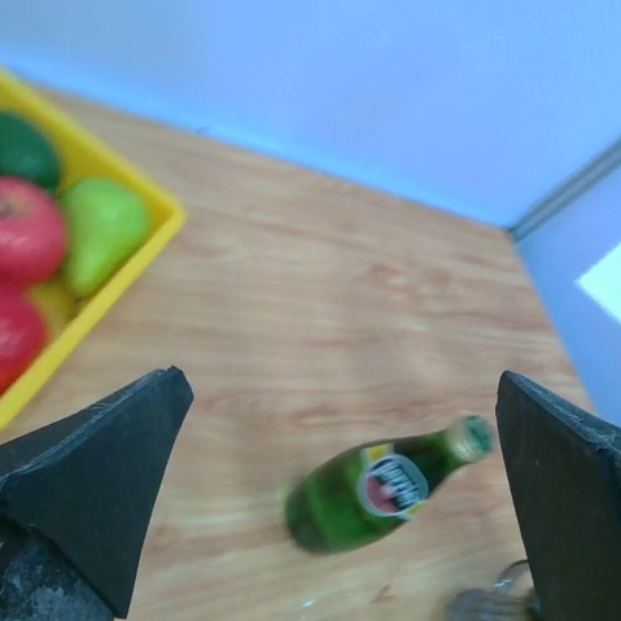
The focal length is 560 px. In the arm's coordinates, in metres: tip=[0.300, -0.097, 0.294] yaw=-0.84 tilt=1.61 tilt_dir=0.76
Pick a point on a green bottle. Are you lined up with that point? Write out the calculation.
Green bottle: pixel (368, 489)
Spot straight below the gripper: (63, 614)
Offset right in the image ≈ 0.147 m
Offset up in the image ≈ 0.077 m
Image right, in the arm's axes = (cos(yaw), sin(yaw)) = (cos(-0.84), sin(-0.84)) = (0.667, -0.745)
Image up, in the arm's axes = (-sin(yaw), cos(yaw)) = (0.745, 0.667)
Move = offset right · image right + offset up · image up = 0.147 · (0.667, -0.745) + 0.077 · (0.745, 0.667) = (0.155, -0.058) m
Target = tip + move = (0.300, -0.097) + (0.155, -0.058) = (0.455, -0.155) m
Length of the move = √(0.155² + (-0.058)²) = 0.165 m
Lined up (within 0.02 m)? 0.165 ≥ 0.02, so no
